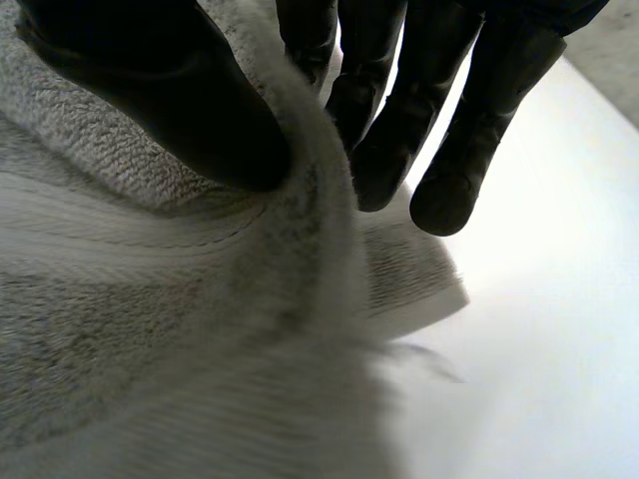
The difference in camera distance, the spot at (570,83) minus the spot at (582,257), is 15cm.
From the viewpoint of this photo, the spot at (517,227) is 39cm away.
Between the spot at (571,318) and the spot at (453,434), the distance is 17cm.
